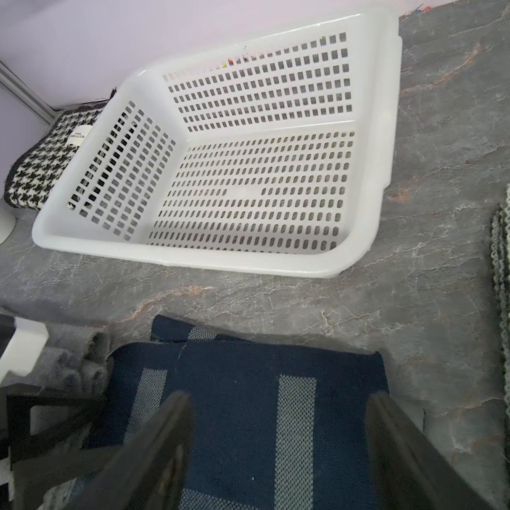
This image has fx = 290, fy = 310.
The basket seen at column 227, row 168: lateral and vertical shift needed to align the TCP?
6.5 cm to the left, 0.9 cm up
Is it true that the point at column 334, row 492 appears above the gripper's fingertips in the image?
no
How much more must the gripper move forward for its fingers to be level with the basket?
about 32.4 cm
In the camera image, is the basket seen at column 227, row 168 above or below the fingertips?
above
